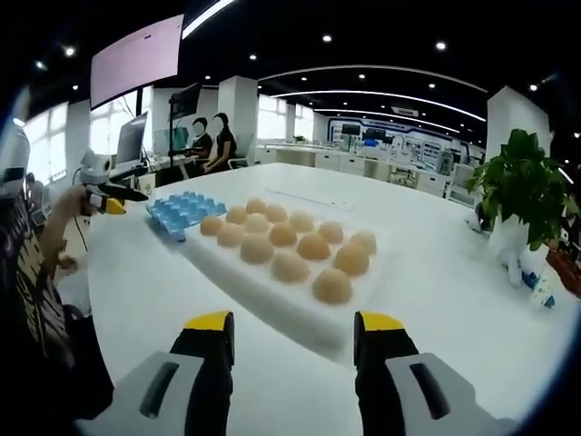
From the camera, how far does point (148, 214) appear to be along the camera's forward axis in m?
0.425

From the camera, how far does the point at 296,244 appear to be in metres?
0.264

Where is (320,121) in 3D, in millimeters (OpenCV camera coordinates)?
(966, -3667, 6013)

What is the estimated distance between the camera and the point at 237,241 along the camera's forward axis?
0.820 ft

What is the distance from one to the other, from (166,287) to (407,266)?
36.3 cm

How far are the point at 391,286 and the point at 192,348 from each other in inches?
9.82

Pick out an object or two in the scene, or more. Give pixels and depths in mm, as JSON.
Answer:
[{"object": "white tray", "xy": [272, 282], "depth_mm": 196}]

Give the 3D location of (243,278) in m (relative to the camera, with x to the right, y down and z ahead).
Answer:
(-0.057, 0.061, 0.208)

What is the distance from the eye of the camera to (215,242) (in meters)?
0.260

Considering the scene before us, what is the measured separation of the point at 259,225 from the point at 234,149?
7.685ft

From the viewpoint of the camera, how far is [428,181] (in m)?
2.086

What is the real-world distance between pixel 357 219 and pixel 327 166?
2606 millimetres

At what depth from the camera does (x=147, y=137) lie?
3.118 meters

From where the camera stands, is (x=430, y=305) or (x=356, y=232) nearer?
(x=430, y=305)

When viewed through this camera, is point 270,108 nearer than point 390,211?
No

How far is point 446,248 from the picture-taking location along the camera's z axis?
0.323 meters

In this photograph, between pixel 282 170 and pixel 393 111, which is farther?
pixel 393 111

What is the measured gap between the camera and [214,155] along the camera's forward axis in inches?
93.77
